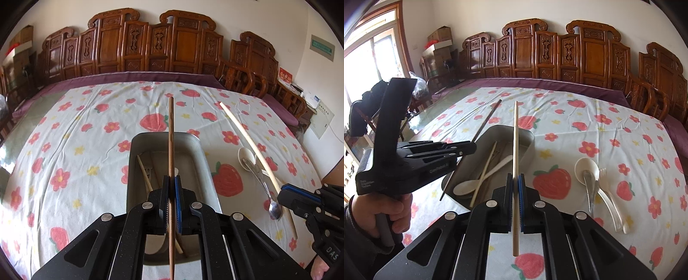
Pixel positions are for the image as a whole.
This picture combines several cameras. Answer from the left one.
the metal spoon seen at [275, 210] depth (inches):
7.2
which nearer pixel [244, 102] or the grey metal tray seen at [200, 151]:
grey metal tray seen at [200, 151]
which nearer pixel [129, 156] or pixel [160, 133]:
pixel [129, 156]
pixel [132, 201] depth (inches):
7.0
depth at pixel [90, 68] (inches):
36.6
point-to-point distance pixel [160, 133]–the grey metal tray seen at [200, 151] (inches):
3.1
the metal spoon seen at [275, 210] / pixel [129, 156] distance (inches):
11.7
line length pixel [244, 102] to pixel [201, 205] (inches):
24.3
